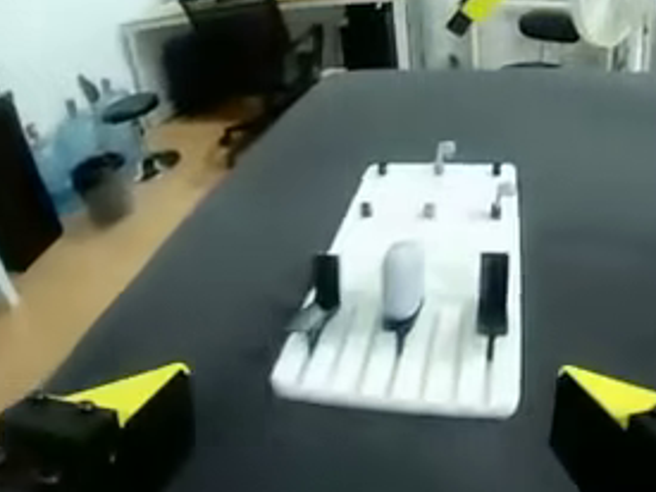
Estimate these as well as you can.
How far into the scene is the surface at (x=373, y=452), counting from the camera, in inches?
10.7
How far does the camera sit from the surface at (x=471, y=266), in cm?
38.1
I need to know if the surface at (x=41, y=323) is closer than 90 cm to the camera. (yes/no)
No.
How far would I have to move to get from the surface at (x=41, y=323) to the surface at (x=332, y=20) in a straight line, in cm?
186.3
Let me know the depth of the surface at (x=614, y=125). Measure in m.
0.551
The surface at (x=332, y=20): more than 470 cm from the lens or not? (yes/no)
No.
